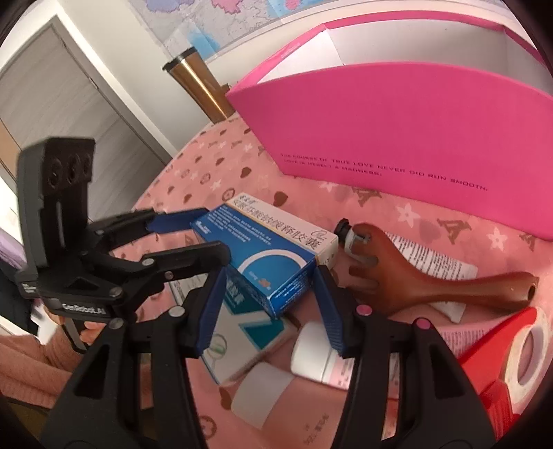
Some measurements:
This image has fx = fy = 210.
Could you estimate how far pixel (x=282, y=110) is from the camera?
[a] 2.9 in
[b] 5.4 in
b
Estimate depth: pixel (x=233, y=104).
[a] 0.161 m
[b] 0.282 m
a
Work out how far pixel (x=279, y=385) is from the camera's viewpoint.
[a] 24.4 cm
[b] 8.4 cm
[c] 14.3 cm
b
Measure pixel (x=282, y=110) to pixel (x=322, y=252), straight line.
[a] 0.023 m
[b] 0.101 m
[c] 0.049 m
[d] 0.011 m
b
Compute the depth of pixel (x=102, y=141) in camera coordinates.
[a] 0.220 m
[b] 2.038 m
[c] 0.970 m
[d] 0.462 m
c
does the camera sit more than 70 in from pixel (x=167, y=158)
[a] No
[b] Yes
a
